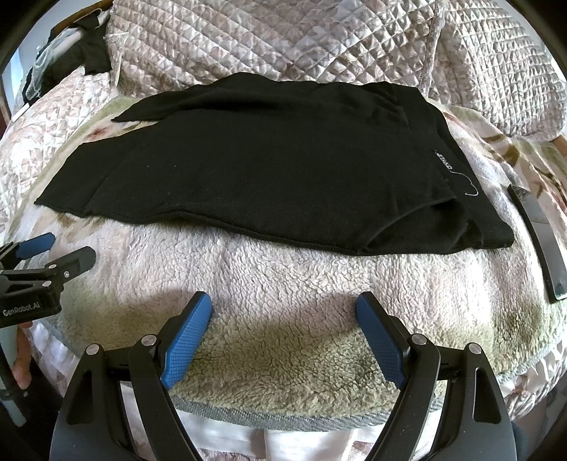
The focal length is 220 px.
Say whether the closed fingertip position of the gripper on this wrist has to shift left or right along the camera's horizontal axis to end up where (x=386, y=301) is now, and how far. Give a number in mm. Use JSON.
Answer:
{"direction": "right", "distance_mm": 57}

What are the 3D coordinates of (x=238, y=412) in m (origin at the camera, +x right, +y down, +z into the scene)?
(-0.022, 0.088, 0.082)

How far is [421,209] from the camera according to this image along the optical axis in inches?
5.23

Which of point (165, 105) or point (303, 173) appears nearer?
point (303, 173)

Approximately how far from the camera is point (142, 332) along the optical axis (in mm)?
100

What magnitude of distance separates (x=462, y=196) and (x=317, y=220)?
0.459 ft

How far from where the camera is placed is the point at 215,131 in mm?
209

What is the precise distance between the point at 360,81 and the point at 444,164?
0.316 metres

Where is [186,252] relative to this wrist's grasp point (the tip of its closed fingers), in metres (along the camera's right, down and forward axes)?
(-0.062, -0.027, 0.001)

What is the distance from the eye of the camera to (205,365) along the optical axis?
9.3 centimetres

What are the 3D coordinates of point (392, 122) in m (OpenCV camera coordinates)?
(0.137, -0.142, 0.217)

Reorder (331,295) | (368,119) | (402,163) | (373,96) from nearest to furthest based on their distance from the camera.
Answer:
(331,295), (402,163), (368,119), (373,96)

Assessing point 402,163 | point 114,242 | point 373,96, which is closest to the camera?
point 114,242

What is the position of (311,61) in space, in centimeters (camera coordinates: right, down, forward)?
(6.1, -35.3, 33.0)

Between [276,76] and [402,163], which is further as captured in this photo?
[276,76]

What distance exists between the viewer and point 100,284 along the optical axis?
11.5cm

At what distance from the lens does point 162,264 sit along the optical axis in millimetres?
126

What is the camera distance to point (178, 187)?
0.523 feet

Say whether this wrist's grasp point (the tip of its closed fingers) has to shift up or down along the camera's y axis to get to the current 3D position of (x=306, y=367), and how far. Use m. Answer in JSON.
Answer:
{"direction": "down", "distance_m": 0.027}

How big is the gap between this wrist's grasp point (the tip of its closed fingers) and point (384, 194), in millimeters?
100

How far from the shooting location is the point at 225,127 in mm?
214

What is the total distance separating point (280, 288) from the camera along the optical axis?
0.380 feet

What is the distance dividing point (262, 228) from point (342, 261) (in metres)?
0.050

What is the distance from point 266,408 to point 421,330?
93 millimetres

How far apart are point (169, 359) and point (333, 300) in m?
0.085

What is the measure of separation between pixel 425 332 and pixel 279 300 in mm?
87

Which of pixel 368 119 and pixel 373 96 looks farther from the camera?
pixel 373 96
